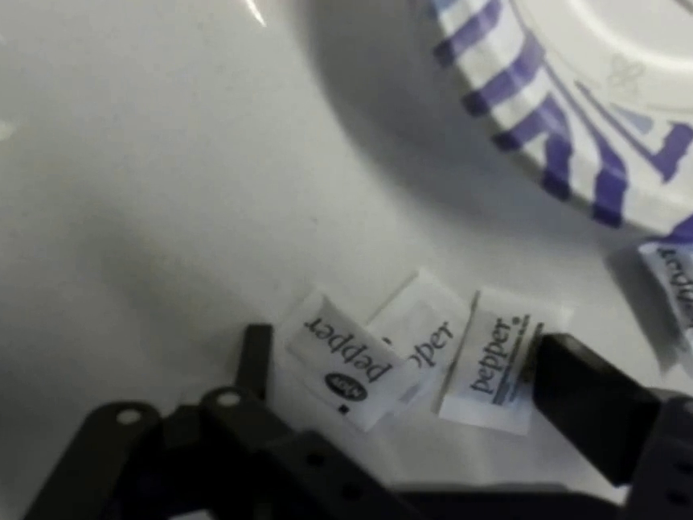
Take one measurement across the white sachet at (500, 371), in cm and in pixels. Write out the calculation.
Physical span ≈ 3.9 cm
Edge pixels: (482, 426), (527, 297)
Span in pixels = √((527 − 482)² + (426 − 297)²) = 137 px
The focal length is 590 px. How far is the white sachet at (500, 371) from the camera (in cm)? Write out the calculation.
Distance from the camera = focal length × physical span ÷ span in pixels = 590 × 3.9 ÷ 137 = 16.8 cm
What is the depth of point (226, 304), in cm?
15.9
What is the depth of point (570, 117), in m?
0.108
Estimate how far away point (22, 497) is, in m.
0.184
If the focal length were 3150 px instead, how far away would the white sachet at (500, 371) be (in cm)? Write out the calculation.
Distance from the camera = focal length × physical span ÷ span in pixels = 3150 × 3.9 ÷ 137 = 89.7 cm
